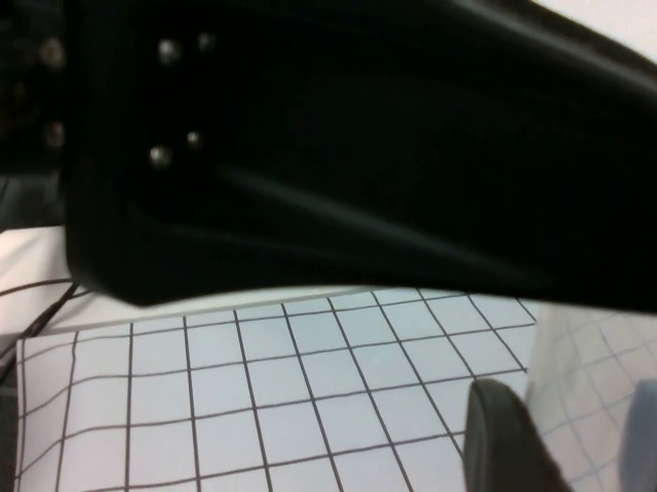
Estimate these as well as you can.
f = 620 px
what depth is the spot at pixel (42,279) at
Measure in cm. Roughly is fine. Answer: 55 cm
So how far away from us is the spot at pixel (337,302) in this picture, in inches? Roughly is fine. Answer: 21 in
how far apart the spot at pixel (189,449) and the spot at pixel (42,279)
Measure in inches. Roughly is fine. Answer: 10 in
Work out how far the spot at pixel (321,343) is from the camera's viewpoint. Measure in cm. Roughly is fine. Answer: 49 cm
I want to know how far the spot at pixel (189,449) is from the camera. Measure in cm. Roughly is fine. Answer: 40 cm
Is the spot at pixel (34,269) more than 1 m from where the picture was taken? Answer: no
